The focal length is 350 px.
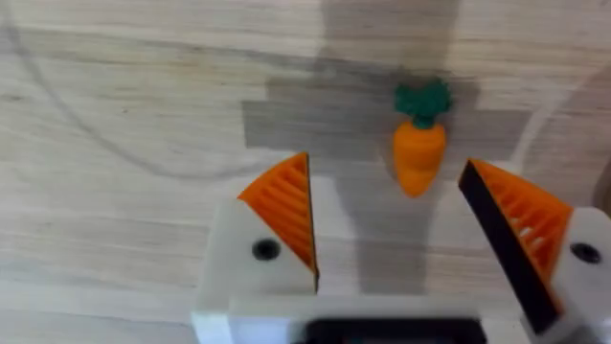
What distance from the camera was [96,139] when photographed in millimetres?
213

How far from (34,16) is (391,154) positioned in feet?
0.659

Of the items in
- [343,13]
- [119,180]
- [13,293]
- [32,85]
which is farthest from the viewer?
[13,293]

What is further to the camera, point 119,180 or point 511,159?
point 119,180

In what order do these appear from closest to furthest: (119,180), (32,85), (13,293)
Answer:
(32,85), (119,180), (13,293)

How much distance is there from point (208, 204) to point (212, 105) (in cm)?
7.5

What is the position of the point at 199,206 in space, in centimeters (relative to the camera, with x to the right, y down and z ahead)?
(-7.3, 2.4, 24.1)

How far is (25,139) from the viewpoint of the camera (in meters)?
0.215

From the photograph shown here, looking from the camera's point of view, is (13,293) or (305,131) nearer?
(305,131)

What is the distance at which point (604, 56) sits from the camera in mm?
170

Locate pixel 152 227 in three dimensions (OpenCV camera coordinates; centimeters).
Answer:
(-11.3, 4.1, 25.7)

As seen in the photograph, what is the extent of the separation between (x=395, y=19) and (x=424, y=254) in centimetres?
16.8

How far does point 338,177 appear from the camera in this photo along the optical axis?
220 millimetres

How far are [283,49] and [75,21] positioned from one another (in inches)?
4.14

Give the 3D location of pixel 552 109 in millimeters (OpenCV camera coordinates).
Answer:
(131, -33, 186)

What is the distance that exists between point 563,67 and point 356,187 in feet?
0.405

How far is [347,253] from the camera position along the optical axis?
0.856 feet

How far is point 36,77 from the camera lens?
19.1 cm

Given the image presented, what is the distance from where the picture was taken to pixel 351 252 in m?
0.261

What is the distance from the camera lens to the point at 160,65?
18.4 cm

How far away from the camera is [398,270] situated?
26.9 centimetres

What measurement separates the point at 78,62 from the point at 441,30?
188 mm

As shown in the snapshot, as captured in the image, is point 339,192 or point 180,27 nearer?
point 180,27
